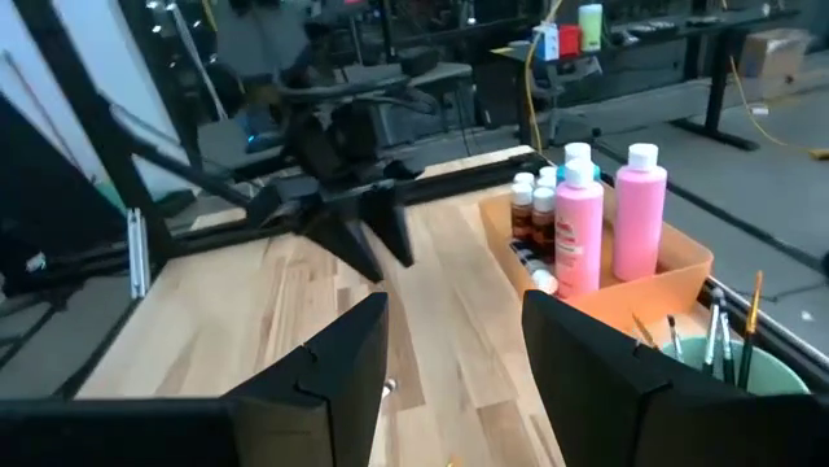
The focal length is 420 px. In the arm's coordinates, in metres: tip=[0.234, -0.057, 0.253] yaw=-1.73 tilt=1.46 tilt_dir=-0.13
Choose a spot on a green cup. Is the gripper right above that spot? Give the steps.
Green cup: pixel (772, 378)
Spot straight below the gripper: below the image
Error right in the image ≈ 0.184 m
Error up in the image ≈ 0.105 m
Image right, in the arm's axes = (cos(yaw), sin(yaw)) = (cos(-1.73), sin(-1.73)) = (-0.159, -0.987)
Image up, in the arm's axes = (-sin(yaw), cos(yaw)) = (0.987, -0.159)
Move = error right * image right + error up * image up = 0.184 * (-0.159, -0.987) + 0.105 * (0.987, -0.159) = (0.074, -0.198) m
Target = tip + move = (0.234, -0.057) + (0.074, -0.198) = (0.308, -0.255) m
Distance to move = sqrt(0.074^2 + (-0.198)^2) = 0.211 m
Lined up (within 0.02 m)? 0.211 >= 0.02, so no
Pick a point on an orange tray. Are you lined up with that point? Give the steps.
Orange tray: pixel (657, 296)
Spot straight below the gripper: below the image
Error right in the image ≈ 0.191 m
Error up in the image ≈ 0.262 m
Image right, in the arm's axes = (cos(yaw), sin(yaw)) = (cos(-1.73), sin(-1.73)) = (-0.159, -0.987)
Image up, in the arm's axes = (-sin(yaw), cos(yaw)) = (0.987, -0.159)
Move = error right * image right + error up * image up = 0.191 * (-0.159, -0.987) + 0.262 * (0.987, -0.159) = (0.228, -0.230) m
Target = tip + move = (0.234, -0.057) + (0.228, -0.230) = (0.462, -0.287) m
Distance to move = sqrt(0.228^2 + (-0.230)^2) = 0.324 m
Lined up (within 0.02 m)? 0.324 >= 0.02, so no
